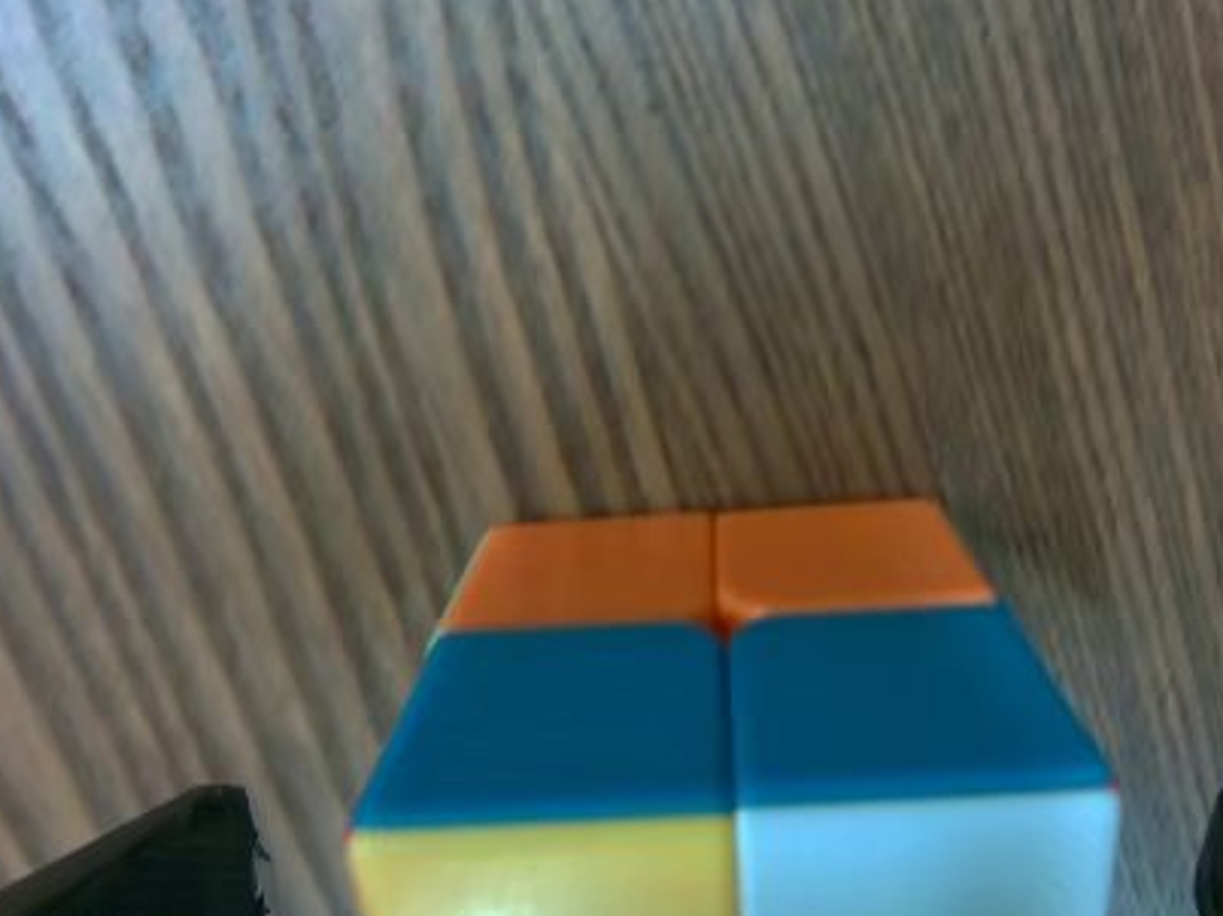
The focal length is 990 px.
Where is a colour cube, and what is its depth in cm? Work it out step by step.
Position in the image: (735, 814)
Edge pixels: (380, 765), (1106, 765)
Size in pixels = 1106 - 380 = 726 px
Real size: about 5.0 cm
Depth = focal length * real size / size in pixels = 990 * 5.0 / 726 = 6.8 cm
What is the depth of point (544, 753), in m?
0.07
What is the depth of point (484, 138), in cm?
9.4
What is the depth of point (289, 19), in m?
0.09
